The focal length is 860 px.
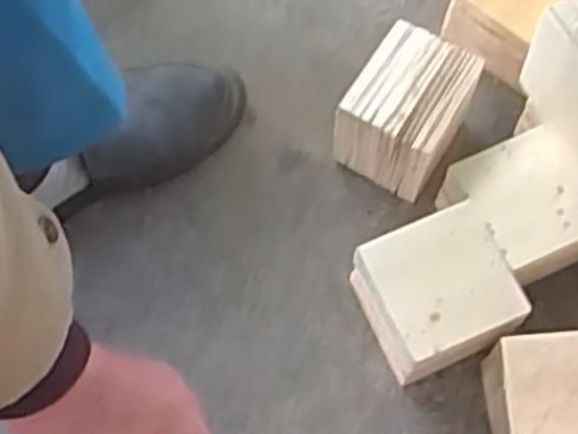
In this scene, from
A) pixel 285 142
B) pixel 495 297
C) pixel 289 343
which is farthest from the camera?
pixel 285 142

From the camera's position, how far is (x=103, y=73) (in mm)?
532

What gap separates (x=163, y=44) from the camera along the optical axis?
781mm

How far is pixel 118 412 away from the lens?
0.48 meters

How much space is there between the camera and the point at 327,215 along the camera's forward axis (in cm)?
71.5

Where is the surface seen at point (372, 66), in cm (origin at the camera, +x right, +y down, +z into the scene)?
(6.4, -11.6, 66.9)

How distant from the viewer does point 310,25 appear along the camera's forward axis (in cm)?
79.2

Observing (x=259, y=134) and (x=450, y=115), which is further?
(x=259, y=134)

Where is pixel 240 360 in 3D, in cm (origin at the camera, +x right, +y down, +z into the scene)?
(-3.8, 11.2, 66.9)

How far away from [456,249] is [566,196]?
94mm

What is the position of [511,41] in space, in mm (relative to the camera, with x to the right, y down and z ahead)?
(184, -145, 721)

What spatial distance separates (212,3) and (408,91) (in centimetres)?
23.8

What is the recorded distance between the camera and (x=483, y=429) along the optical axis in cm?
65.2

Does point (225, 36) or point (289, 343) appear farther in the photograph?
point (225, 36)

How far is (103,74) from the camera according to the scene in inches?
20.97

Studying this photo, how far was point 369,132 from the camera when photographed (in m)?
0.65

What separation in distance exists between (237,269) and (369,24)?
0.882 feet

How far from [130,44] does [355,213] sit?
255 mm

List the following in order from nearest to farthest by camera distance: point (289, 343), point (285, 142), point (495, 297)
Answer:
point (495, 297)
point (289, 343)
point (285, 142)

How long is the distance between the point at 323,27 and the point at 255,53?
68 millimetres

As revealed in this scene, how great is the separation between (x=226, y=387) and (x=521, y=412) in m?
0.22

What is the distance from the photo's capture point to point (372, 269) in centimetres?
61.6
